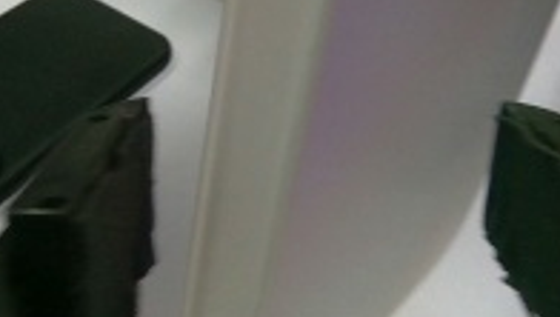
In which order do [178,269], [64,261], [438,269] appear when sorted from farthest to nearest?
[438,269] → [178,269] → [64,261]

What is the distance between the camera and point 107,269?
8.0cm

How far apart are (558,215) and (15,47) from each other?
0.252 m

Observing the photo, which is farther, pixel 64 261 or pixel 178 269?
pixel 178 269

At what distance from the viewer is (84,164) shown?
8.1cm

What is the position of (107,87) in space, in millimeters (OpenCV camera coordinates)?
(-76, -32, 270)

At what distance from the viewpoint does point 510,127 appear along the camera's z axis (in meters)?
0.096

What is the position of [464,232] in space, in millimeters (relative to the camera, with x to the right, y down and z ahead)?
(77, 31, 264)

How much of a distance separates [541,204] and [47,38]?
0.249 meters

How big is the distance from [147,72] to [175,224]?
0.079 meters

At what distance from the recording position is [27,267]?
0.239 ft

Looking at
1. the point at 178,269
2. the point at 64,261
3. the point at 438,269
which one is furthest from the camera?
the point at 438,269

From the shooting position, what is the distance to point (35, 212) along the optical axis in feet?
0.232

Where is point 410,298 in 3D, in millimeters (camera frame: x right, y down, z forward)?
(49, 53, 238)

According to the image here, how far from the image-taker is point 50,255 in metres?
0.072

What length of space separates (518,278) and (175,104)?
0.208 metres

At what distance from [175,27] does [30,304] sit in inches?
10.09

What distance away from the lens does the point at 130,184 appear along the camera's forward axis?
8.9 cm

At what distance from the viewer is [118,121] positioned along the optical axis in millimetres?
94

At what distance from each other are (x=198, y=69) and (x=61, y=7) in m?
0.074

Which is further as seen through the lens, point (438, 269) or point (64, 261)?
point (438, 269)

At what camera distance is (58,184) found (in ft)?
0.251
